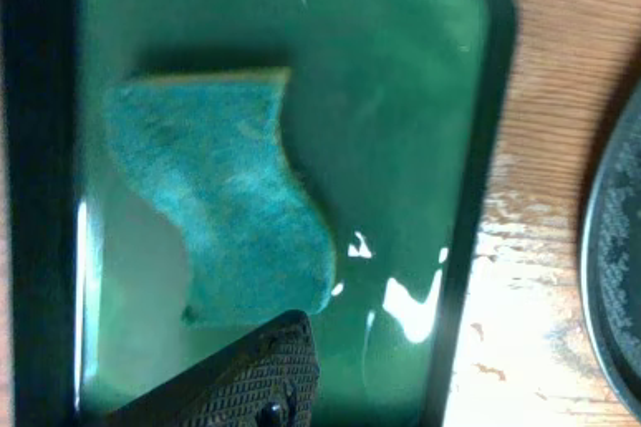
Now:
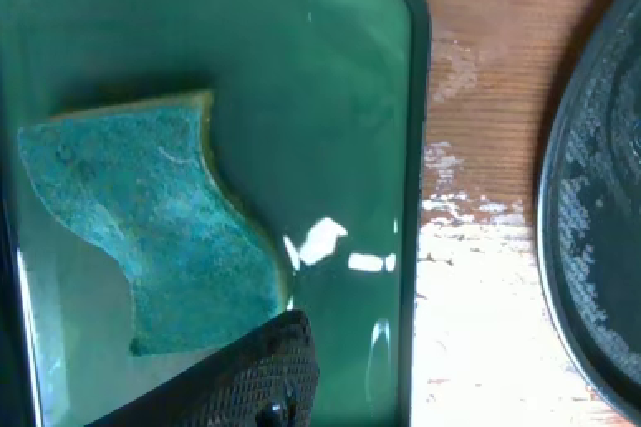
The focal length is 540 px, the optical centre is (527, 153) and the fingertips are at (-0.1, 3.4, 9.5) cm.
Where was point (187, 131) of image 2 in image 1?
[267, 108]
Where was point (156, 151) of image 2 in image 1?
[236, 124]
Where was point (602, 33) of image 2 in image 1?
out of view
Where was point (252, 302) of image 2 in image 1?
[307, 280]
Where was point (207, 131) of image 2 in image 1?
[283, 109]
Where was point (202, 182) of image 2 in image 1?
[274, 159]
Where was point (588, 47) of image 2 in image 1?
out of view
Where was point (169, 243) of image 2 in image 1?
[236, 216]
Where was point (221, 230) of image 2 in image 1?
[285, 208]
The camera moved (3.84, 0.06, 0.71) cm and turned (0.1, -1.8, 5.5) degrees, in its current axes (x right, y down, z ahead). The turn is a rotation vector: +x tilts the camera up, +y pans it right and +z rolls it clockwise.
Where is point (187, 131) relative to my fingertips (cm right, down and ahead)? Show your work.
Match in image 1: (267, 108)
Lens distortion: small
With the camera's turn undone = (267, 108) rotated by (-0.1, 1.8, -5.5) degrees = (285, 134)
Shift in x = 285 - 187 = 98 px
Pixels from centre = 285 - 527 = -242 px
Depth = (focal length * move right - pixels from centre * move ahead) / shift = (540 * 3.84 - (-242) * 0.71) / 98 = (2073.6 - (-171.82)) / 98 = 2245.42 / 98 = 22.9 cm
Right of the camera = (x - centre x) * depth / focal length = (187 - 527) * 22.9 / 540 = -14.4 cm
Down from the camera = (y - centre y) * depth / focal length = (131 - 153) * 22.9 / 540 = -0.9 cm
From the fingertips = (right, down, depth) - fingertips = (-14.4, -0.9, 22.9) - (-0.1, 3.4, 9.5) = (-14.3, -4.3, 13.4) cm
Would the fingertips close on that exact spot? no
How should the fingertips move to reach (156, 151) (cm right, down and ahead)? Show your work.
Match in image 1: (236, 124)
Lens distortion: small
With the camera's turn undone = (236, 124) rotated by (-0.1, 1.8, -5.5) degrees = (256, 152)
Shift in x = 256 - 156 = 100 px
Pixels from centre = 256 - 527 = -271 px
Depth = (focal length * move right - pixels from centre * move ahead) / shift = (540 * 3.84 - (-271) * 0.71) / 100 = (2073.6 - (-192.41)) / 100 = 2266.01 / 100 = 22.7 cm
Right of the camera: about -15.8 cm
Down from the camera: about -0.1 cm
From the fingertips = (right, down, depth) - fingertips = (-15.8, -0.1, 22.7) - (-0.1, 3.4, 9.5) = (-15.7, -3.5, 13.2) cm
Would the fingertips close on that exact spot? no
